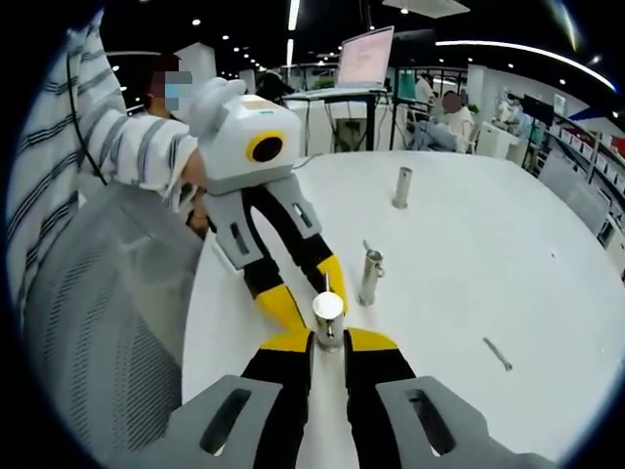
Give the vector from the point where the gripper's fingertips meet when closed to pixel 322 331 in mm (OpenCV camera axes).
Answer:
(-4, 3, 10)

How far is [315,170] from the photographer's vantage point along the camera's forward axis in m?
0.435

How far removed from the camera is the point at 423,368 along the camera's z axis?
137 millimetres

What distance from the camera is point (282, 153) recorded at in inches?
5.40

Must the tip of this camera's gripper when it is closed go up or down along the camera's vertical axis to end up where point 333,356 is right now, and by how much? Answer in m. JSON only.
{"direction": "down", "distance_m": 0.037}

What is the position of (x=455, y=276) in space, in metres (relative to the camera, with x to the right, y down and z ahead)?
(0.159, 0.044, 0.208)

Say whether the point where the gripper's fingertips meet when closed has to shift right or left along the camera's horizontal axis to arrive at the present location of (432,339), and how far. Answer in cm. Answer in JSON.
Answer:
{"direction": "right", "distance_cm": 9.8}

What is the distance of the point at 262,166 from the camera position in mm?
137

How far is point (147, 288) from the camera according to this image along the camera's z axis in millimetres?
167

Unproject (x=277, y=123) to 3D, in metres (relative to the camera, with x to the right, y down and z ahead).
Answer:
(-0.028, -0.072, 0.114)

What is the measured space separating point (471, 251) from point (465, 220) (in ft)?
0.264

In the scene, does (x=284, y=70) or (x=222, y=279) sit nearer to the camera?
(x=222, y=279)

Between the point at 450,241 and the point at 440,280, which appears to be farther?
the point at 450,241

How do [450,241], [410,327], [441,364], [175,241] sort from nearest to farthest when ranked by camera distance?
[441,364] < [410,327] < [175,241] < [450,241]

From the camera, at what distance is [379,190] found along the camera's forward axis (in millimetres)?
362

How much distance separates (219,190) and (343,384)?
0.177m

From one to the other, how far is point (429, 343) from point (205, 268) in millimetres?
266

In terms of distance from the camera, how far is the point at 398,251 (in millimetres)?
245

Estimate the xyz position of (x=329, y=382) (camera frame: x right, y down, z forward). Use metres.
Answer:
(0.006, 0.115, 0.138)

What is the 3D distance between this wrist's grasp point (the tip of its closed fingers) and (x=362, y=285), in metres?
0.066

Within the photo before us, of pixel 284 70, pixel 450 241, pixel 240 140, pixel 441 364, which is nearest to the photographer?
pixel 240 140

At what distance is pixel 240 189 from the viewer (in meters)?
0.151

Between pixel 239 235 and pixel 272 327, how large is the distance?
0.307 feet

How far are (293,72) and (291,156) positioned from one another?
5.705 meters

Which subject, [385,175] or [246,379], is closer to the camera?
[246,379]

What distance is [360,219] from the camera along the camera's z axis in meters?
0.296

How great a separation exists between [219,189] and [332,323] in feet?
0.397
